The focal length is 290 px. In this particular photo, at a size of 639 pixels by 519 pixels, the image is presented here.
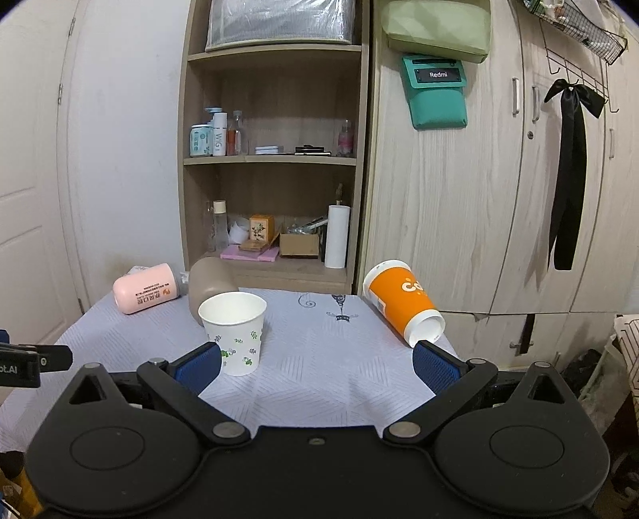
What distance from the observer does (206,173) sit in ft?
2.809

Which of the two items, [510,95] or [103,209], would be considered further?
[103,209]

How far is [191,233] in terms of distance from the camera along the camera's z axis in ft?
2.641

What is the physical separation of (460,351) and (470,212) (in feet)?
1.373

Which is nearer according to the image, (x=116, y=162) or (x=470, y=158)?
(x=470, y=158)

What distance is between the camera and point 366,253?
2.293 ft

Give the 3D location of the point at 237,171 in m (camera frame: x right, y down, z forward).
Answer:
(-0.267, -0.362, 0.959)

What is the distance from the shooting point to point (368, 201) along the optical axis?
2.175 feet

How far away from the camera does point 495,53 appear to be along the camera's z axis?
464 mm

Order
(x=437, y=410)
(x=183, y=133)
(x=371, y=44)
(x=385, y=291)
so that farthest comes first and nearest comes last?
(x=183, y=133)
(x=371, y=44)
(x=385, y=291)
(x=437, y=410)

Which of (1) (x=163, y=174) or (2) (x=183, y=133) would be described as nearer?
(2) (x=183, y=133)

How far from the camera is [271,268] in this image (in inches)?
32.55

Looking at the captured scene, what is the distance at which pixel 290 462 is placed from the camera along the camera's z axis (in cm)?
4.8

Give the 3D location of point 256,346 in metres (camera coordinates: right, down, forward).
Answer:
(-0.064, 0.077, 0.319)

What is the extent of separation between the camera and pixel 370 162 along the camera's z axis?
0.629m

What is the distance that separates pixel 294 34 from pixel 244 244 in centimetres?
62.0

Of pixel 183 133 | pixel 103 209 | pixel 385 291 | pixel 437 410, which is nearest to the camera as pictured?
pixel 437 410

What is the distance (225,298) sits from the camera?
334 millimetres

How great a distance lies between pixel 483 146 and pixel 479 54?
228 mm

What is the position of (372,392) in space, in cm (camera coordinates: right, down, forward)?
(6.3, 12.8, 30.9)

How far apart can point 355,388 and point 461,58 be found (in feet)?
2.134

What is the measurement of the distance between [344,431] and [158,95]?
4.335 ft

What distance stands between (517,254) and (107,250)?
5.400ft
